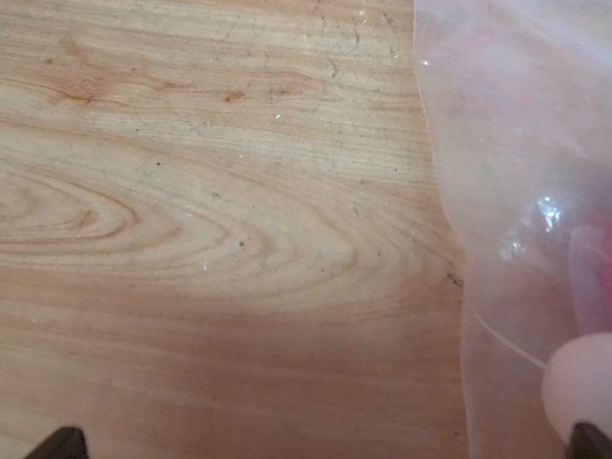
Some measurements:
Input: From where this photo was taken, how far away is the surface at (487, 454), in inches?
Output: roughly 6.2 in
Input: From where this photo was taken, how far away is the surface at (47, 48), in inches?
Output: roughly 9.4 in
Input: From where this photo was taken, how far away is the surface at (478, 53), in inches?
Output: roughly 9.1 in
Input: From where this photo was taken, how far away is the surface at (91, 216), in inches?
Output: roughly 7.8 in
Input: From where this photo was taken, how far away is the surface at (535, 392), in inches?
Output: roughly 6.5 in
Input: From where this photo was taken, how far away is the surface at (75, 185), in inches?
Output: roughly 8.0 in
